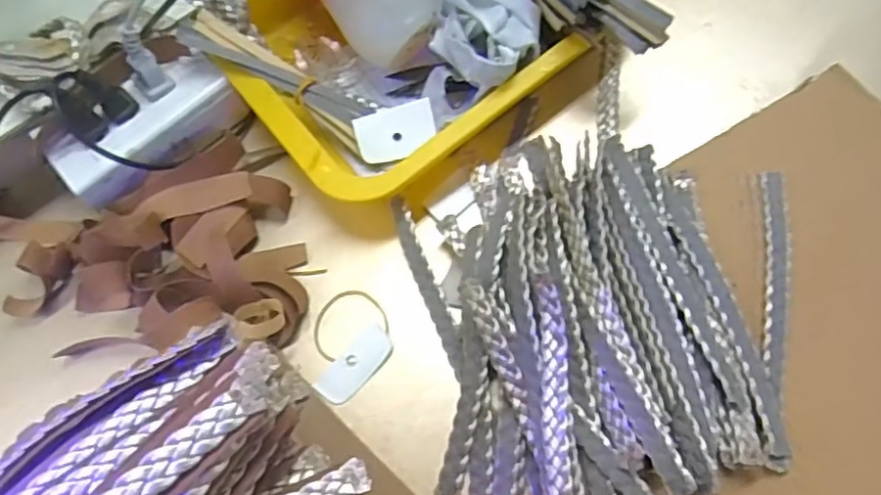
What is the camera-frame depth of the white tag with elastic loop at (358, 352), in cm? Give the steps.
Opposite edges: (346, 290), (346, 402)
Actual size across the line of sight ≈ 6.7 cm
Apparent size = 402 - 290 = 112 px
Focal length ≈ 650 px
Depth = focal length × actual size / apparent size = 650 × 6.7 / 112 = 38.9 cm
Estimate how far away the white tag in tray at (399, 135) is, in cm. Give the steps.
Opposite edges: (356, 143), (435, 123)
Actual size across the line of sight ≈ 5.4 cm
Apparent size = √((435 - 356)² + (143 - 123)²) = 81 px
Depth = focal length × actual size / apparent size = 650 × 5.4 / 81 = 43.3 cm
